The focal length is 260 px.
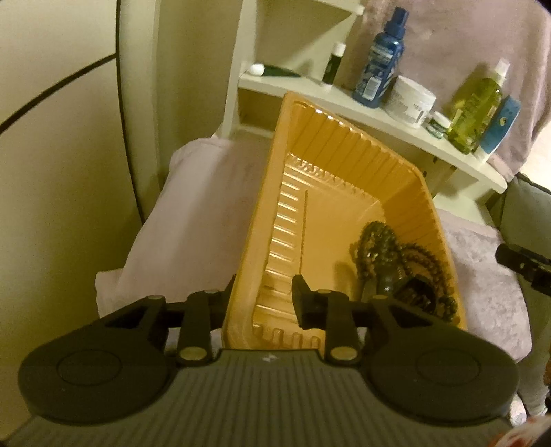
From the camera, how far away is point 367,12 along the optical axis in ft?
0.80

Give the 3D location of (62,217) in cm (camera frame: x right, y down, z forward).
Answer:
(-31.1, -0.3, 29.7)

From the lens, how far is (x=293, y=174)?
0.29 meters

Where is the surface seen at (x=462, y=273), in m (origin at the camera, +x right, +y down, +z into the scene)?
(0.273, 0.076, 0.281)

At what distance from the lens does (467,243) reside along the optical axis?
325 mm

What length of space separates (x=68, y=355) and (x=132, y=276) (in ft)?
0.55

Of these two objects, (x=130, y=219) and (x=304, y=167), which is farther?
(x=130, y=219)

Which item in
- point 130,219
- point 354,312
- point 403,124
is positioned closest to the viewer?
point 354,312

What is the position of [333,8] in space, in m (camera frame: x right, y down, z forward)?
(0.090, -0.295, 0.260)

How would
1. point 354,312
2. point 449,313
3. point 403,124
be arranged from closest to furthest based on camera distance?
point 354,312 → point 449,313 → point 403,124

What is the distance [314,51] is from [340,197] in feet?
0.73

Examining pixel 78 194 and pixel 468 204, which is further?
pixel 468 204

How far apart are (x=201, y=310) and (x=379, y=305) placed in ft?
0.21

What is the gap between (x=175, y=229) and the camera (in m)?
0.24

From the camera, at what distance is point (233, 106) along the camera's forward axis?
0.31 m

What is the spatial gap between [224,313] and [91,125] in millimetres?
382

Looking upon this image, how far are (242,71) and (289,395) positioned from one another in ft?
1.07

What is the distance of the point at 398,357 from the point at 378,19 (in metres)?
0.38

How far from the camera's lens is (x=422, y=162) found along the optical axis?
0.39 m

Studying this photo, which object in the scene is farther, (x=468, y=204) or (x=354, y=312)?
(x=468, y=204)

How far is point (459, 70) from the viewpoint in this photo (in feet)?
0.85

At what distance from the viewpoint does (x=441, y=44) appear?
241 mm

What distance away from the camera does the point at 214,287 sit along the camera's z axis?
21.3 centimetres
